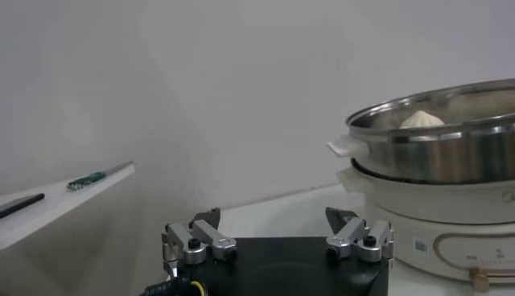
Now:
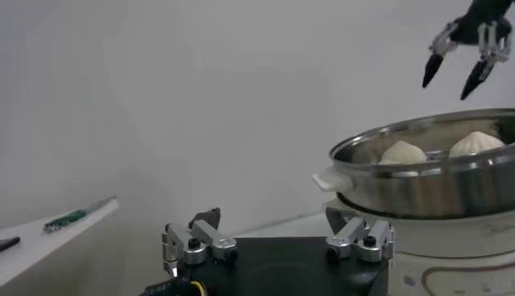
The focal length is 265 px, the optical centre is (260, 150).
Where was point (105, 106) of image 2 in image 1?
[122, 72]
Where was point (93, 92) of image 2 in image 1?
[111, 57]
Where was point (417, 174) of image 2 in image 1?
[436, 138]
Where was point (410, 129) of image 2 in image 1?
[433, 100]
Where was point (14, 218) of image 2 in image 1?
[40, 178]
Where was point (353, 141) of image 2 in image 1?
[371, 111]
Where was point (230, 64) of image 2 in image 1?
[247, 31]
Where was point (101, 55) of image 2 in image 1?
[118, 20]
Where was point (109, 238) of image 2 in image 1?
[127, 201]
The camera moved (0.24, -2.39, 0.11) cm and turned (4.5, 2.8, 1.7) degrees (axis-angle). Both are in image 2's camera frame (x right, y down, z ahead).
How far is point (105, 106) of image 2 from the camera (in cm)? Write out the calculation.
In image 1: (122, 72)
Lens distortion: small
Without the rotation = (122, 72) rotated by (-4.5, -2.8, -1.7) degrees = (106, 97)
Disparity in y = 97 - 106 = -9 px, too small to triangulate
Depth by eye ≈ 65.1 cm
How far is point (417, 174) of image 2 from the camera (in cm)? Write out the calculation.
In image 1: (436, 138)
Lens distortion: small
Without the rotation = (436, 138) rotated by (-4.5, -2.8, -1.7) degrees = (418, 154)
Disparity in y = 154 - 174 = -20 px
Pixels from centre = 154 - 150 = 4 px
Depth = (focal length × move down - pixels from centre × move ahead) / disparity = (265 × (-2.39) - 4 × 0.11) / (-20) = (-633.35 - 0.44) / (-20) = -633.79 / (-20) = 31.7 cm
